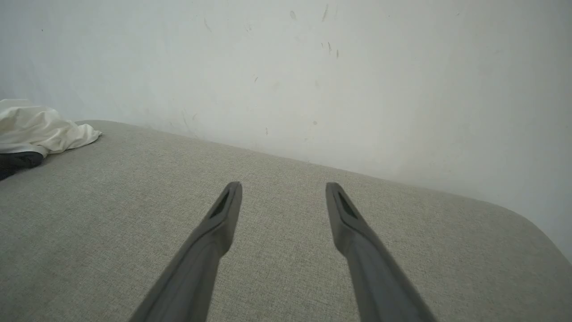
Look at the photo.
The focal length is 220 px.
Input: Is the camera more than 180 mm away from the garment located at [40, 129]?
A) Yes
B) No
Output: A)
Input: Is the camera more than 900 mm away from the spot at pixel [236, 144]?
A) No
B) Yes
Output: A)
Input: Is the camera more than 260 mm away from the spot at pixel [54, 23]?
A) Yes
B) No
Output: A)
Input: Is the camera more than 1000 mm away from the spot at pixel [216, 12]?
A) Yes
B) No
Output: B)
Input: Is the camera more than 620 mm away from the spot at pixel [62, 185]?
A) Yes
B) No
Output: B)
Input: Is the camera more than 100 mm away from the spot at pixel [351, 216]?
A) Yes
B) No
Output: B)
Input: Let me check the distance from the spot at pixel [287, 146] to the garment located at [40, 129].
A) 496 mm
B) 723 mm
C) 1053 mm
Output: A)
